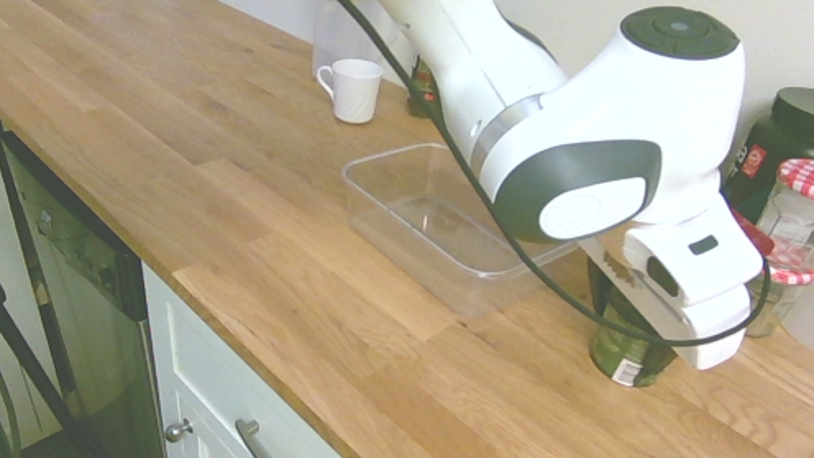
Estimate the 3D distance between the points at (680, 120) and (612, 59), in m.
0.055
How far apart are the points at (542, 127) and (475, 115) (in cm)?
6.1
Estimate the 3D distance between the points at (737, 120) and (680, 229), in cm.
8.4
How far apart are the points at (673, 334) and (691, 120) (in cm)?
19.2
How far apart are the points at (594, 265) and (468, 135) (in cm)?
24.0
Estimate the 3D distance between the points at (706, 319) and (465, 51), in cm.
25.8
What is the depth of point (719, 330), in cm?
46.6
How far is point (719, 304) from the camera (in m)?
0.460
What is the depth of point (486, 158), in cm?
42.4
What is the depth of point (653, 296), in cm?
51.6
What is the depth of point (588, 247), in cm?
59.6
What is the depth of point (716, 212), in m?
0.465
